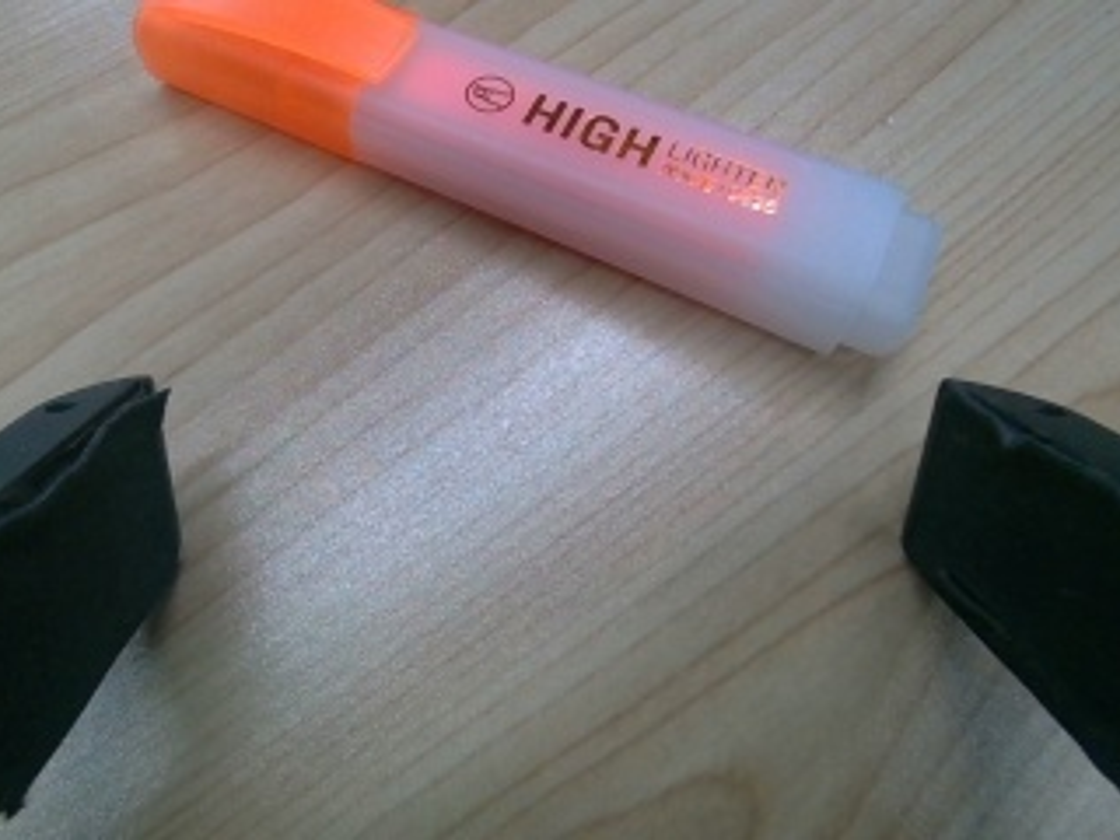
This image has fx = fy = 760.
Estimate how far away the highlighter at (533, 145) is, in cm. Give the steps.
Real size ≈ 2.2 cm
Edges: (506, 220), (561, 72)
Apparent size = √((561 − 506)² + (220 − 72)²) = 158 px
Distance from the camera = focal length × real size / apparent size = 760 × 2.2 / 158 = 10.6 cm
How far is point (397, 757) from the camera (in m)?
0.086
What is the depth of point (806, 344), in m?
0.103
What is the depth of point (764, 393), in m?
0.104
